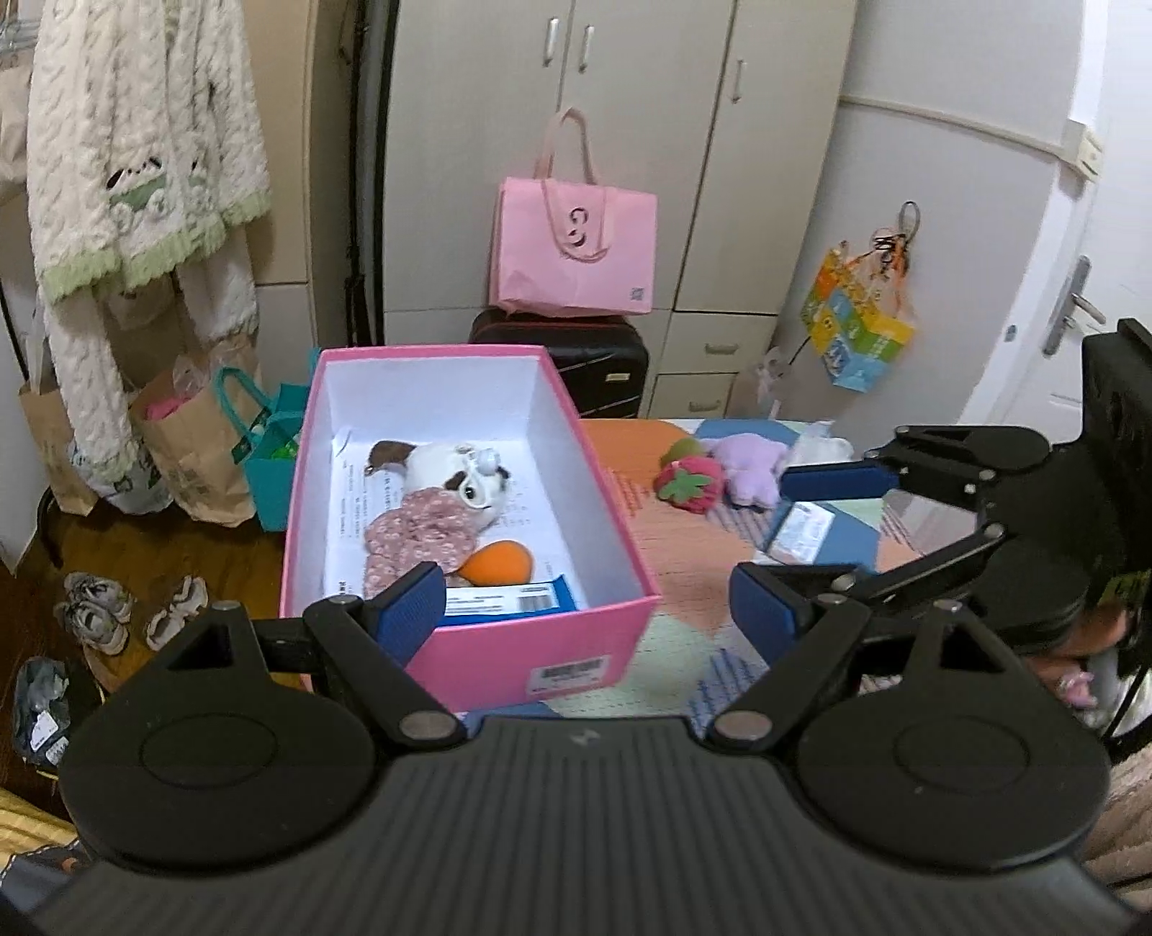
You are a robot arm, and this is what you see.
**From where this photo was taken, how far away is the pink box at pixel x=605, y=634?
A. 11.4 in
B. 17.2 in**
A

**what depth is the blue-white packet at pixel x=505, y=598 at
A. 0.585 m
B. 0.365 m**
B

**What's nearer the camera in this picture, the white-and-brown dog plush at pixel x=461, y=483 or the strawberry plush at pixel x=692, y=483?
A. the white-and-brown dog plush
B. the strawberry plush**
A

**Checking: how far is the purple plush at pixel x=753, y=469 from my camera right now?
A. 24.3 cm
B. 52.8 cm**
B

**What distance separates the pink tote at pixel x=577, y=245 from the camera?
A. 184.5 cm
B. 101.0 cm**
B

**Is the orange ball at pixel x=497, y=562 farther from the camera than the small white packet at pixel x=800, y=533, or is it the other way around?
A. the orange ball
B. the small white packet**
B

